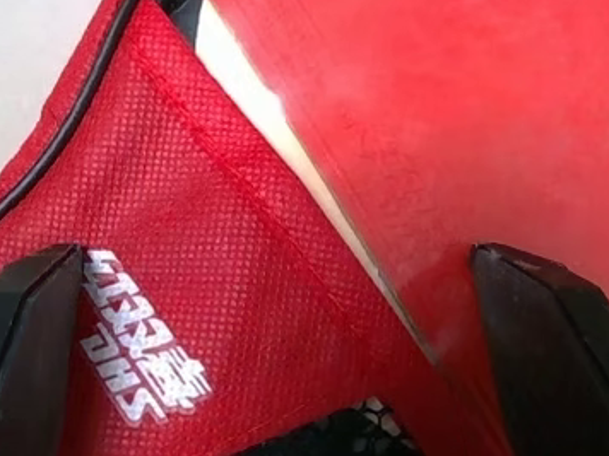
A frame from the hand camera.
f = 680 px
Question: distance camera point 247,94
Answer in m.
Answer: About 0.140 m.

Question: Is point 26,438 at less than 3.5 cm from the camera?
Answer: Nope.

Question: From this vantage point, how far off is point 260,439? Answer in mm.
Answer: About 127 mm.

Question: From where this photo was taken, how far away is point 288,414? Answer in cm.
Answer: About 12.8 cm.

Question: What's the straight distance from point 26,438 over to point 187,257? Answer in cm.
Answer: About 5.1 cm.

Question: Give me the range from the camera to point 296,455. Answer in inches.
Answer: About 5.0 in.

